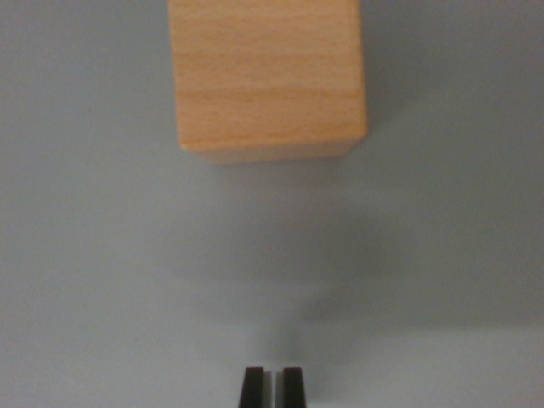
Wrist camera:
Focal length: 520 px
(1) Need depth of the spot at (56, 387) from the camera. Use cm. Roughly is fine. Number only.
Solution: 17
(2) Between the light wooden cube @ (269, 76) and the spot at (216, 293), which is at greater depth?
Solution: spot at (216, 293)
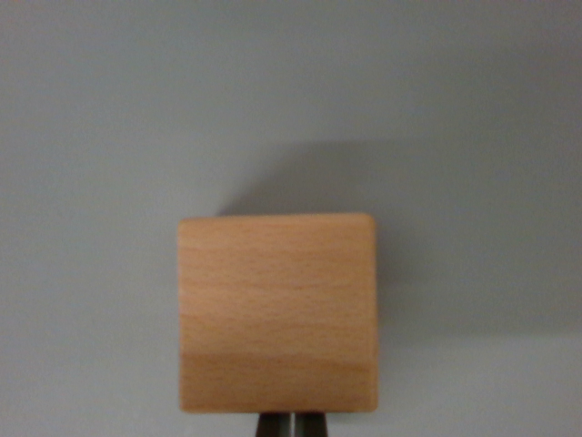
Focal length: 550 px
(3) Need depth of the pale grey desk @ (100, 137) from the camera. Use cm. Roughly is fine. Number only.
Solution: 16
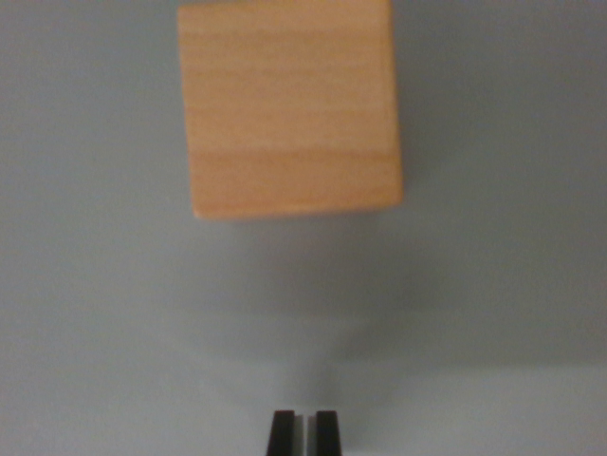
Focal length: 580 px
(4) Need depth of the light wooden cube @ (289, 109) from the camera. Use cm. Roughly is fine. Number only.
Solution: 12
